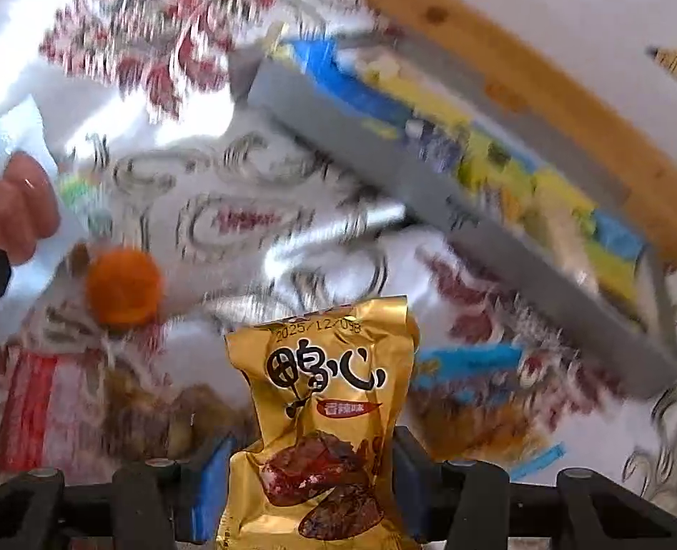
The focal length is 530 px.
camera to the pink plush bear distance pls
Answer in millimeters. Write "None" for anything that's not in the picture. None
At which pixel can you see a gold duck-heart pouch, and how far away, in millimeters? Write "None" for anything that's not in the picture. (x=322, y=428), 139 mm
